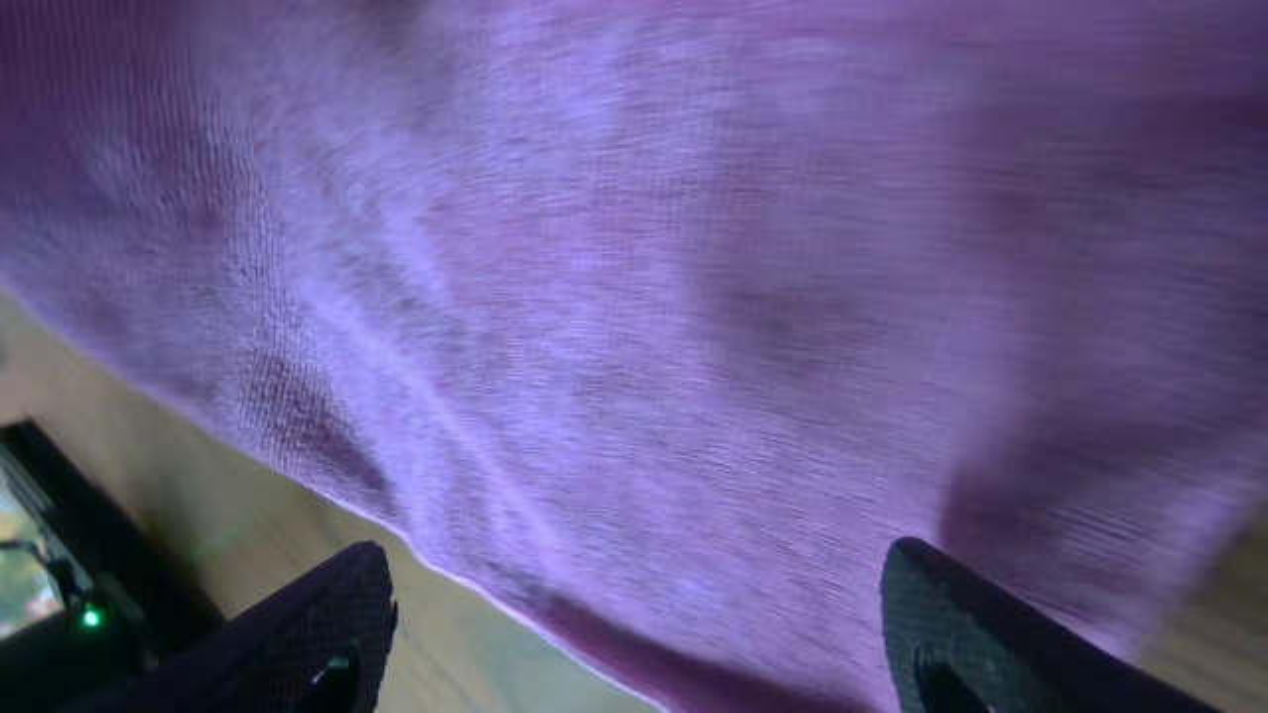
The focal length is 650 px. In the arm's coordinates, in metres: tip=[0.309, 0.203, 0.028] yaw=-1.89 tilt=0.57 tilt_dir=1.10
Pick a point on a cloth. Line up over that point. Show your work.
Cloth: at (694, 294)
Spot straight below the gripper: (728, 483)
Offset right in the picture ≈ -0.010 m
Offset up in the picture ≈ 0.036 m
Picture right, in the arm's axes = (cos(yaw), sin(yaw)) = (cos(-1.89), sin(-1.89)) = (-0.314, -0.949)
Picture up, in the arm's axes = (-sin(yaw), cos(yaw)) = (0.949, -0.314)
Move = offset right × picture right + offset up × picture up = -0.010 × (-0.314, -0.949) + 0.036 × (0.949, -0.314) = (0.037, -0.002) m
Goal = tip + move = (0.309, 0.203) + (0.037, -0.002) = (0.346, 0.201) m
Length of the move = √(0.037² + (-0.002)²) = 0.037 m
Lined up before moving (within 0.02 m)? 0.037 ≥ 0.02, so no
